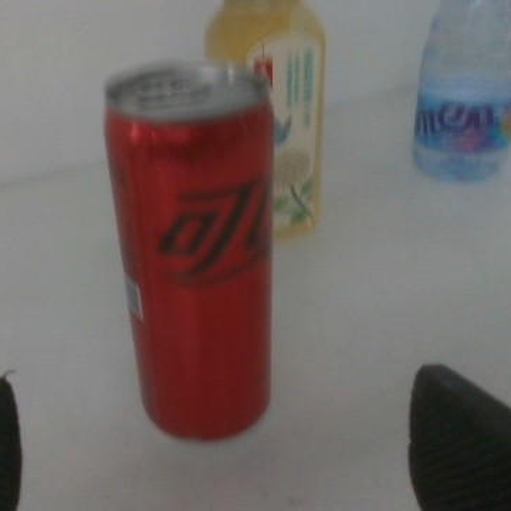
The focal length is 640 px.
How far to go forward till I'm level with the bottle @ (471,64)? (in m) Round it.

approximately 0.32 m

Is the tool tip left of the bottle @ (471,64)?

yes

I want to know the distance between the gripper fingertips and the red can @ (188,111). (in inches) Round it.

approximately 4 in

